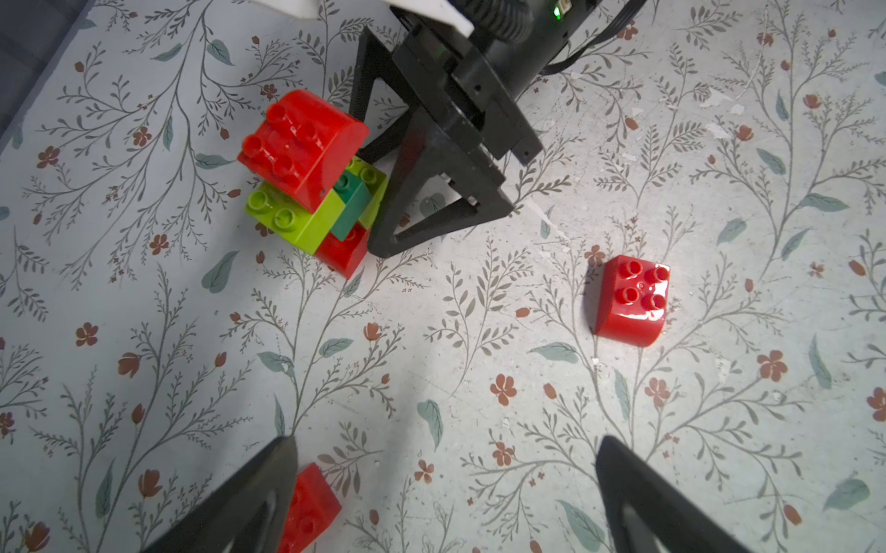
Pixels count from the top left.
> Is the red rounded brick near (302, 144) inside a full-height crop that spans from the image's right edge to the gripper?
No
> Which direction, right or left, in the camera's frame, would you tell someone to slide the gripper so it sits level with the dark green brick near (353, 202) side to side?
Left
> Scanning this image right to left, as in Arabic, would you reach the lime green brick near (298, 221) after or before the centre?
After
